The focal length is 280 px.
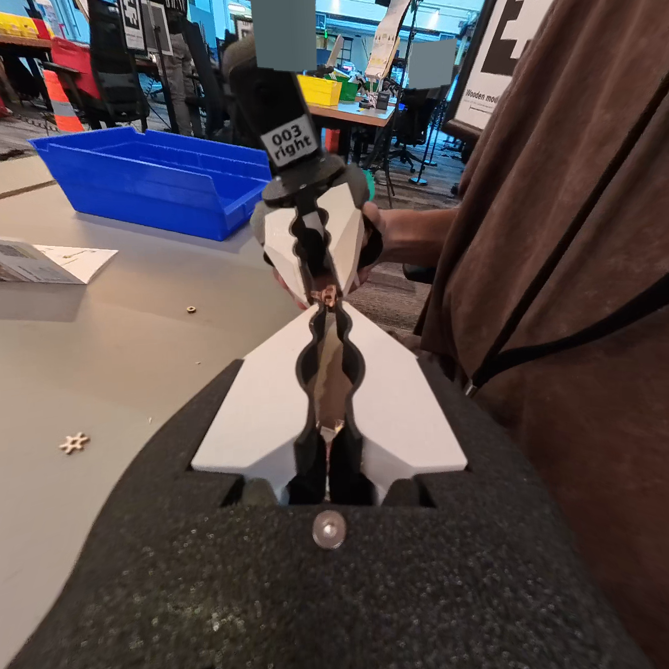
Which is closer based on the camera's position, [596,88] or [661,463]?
[661,463]

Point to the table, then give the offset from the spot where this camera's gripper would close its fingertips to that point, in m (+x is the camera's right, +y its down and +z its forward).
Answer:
(145, 344), offset (-0.193, 0.024, 0.134)

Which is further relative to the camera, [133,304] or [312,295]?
[133,304]

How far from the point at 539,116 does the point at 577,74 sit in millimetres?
39

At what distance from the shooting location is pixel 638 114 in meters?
0.139

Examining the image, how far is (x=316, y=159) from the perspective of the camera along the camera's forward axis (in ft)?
0.792

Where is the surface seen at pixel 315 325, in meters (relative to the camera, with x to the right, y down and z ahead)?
(-0.008, -0.004, 0.117)

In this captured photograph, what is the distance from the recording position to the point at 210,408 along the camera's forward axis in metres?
0.078

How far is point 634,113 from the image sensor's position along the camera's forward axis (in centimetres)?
14.2

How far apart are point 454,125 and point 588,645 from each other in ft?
2.164

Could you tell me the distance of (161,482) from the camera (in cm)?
6.0

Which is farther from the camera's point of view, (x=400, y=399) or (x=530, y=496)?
(x=400, y=399)

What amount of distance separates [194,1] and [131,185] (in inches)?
273.01

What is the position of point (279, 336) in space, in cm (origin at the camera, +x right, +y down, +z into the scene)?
(-2.1, 0.1, 10.8)

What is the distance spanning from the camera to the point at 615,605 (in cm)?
13.2

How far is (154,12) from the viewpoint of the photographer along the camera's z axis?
2.278 metres

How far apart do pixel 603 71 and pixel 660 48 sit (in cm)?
3.5

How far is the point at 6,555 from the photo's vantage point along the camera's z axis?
160 millimetres
